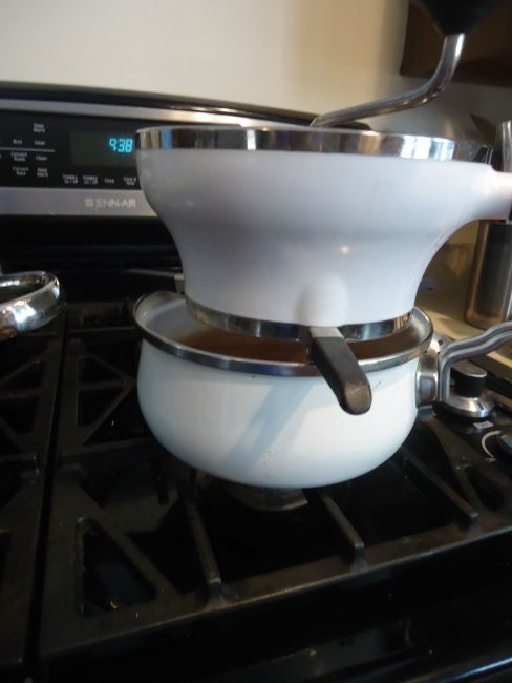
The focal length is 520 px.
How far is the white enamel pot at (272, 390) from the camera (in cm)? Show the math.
Endpoints: (136, 383), (416, 403)
Real size ≈ 15.9 cm
Apparent size = √((416 - 136)² + (403 - 383)²) = 281 px
Depth = focal length × real size / apparent size = 520 × 15.9 / 281 = 29.4 cm
